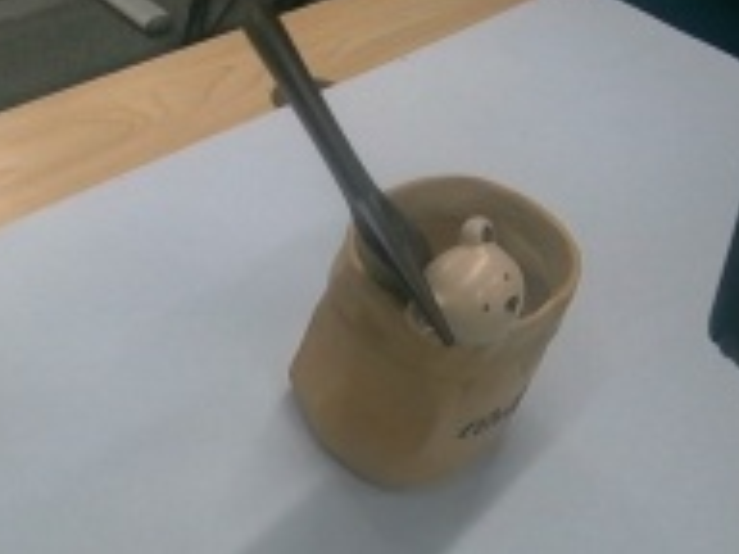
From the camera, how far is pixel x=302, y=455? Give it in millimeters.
292 millimetres
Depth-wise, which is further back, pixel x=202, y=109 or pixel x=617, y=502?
pixel x=202, y=109
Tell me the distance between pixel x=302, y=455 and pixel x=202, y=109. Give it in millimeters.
238 millimetres
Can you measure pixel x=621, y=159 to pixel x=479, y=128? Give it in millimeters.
76 millimetres
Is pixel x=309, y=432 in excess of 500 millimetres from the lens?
nope
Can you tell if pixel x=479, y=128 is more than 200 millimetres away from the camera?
yep
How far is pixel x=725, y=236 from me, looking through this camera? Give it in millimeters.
433 millimetres
